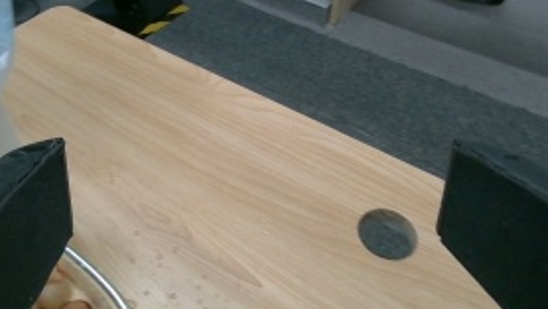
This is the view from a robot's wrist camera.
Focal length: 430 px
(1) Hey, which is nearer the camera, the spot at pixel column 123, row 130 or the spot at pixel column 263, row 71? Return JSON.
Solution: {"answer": "spot at pixel column 123, row 130"}
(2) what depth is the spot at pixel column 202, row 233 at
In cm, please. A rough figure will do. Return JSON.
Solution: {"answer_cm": 38}
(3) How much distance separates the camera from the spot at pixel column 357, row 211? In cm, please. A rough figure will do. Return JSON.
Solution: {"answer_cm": 40}
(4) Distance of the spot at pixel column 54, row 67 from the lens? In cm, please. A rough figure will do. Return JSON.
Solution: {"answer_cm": 50}
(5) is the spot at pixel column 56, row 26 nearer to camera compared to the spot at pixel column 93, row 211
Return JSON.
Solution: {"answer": false}
